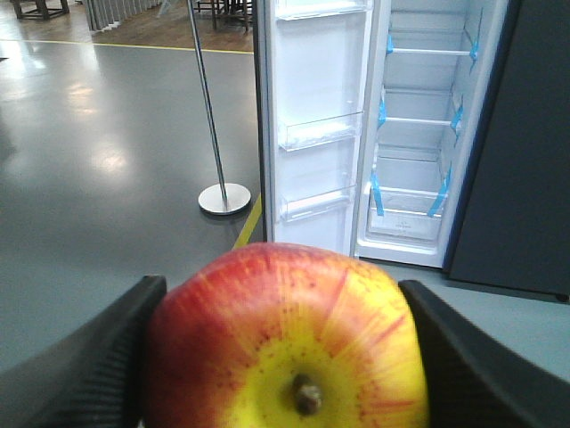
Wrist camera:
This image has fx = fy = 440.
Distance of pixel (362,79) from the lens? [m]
~1.36 m.
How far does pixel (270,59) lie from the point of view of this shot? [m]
~1.21 m.
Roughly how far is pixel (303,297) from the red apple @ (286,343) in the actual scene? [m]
~0.01 m.
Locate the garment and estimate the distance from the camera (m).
Not visible.
